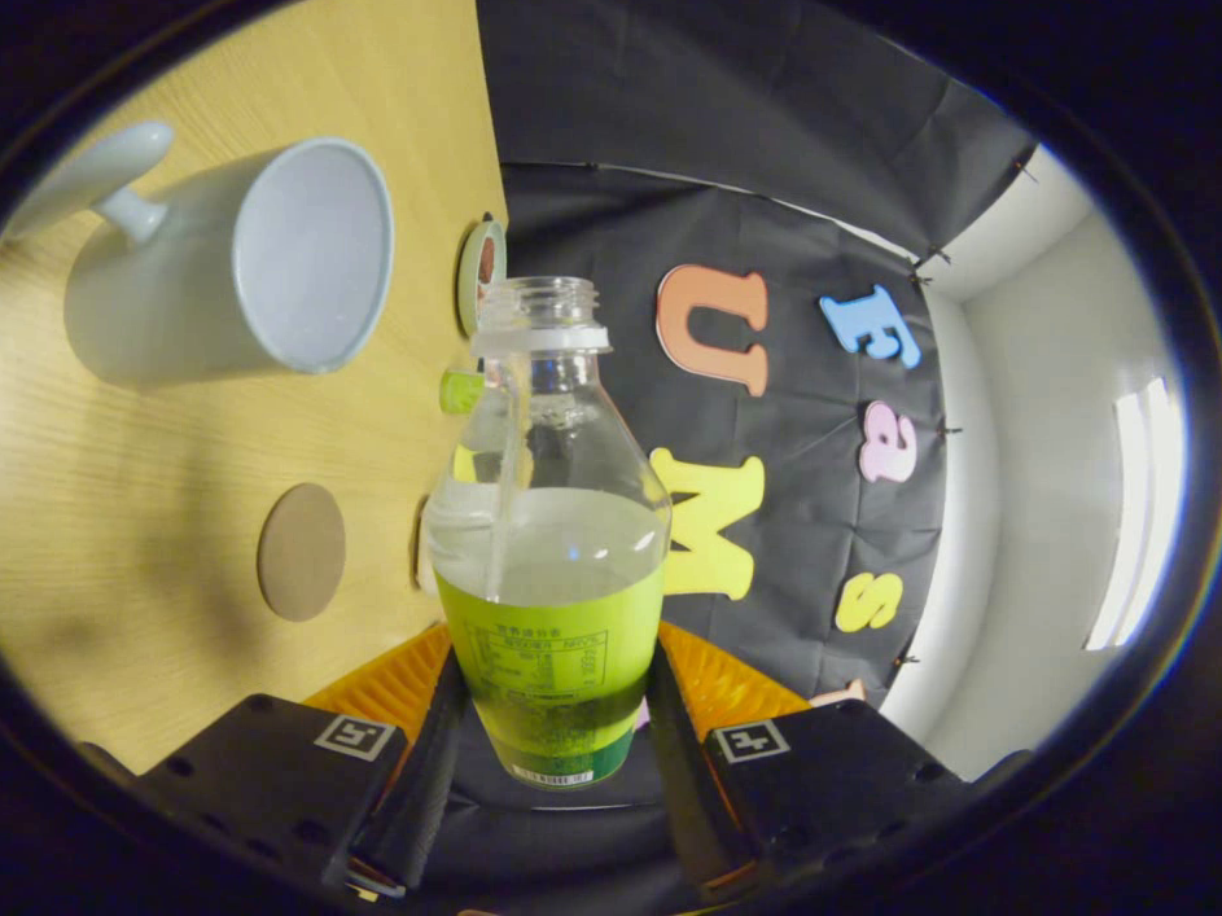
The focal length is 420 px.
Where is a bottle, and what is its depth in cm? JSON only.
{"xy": [548, 509], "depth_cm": 8.8}
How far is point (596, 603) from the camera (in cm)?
8.6
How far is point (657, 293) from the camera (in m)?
0.788
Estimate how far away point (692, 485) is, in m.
0.803
